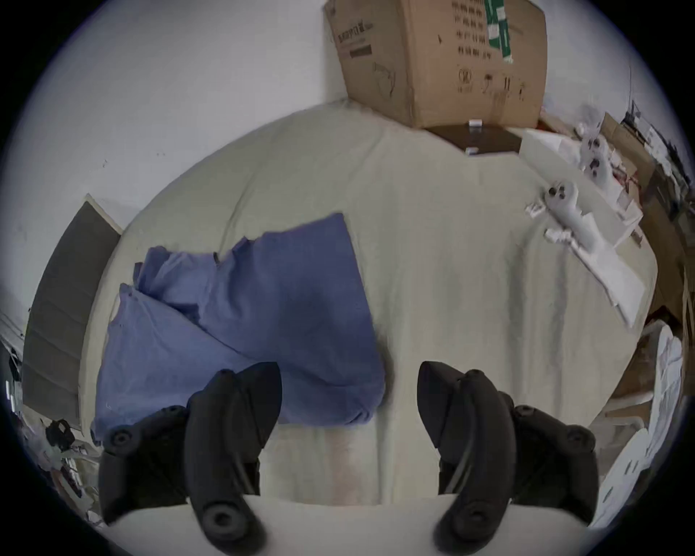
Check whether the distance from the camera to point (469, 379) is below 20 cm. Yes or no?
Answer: yes
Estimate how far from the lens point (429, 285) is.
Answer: Seen from the camera, point (429, 285) lies at a depth of 19.5 cm.
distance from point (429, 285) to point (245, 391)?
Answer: Going straight from point (429, 285) to point (245, 391) covers 18.0 cm.
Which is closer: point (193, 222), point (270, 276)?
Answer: Weighing point (193, 222) against point (270, 276) for camera distance, the nearer is point (270, 276).
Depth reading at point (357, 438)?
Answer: The photo places point (357, 438) at a depth of 13.9 cm.
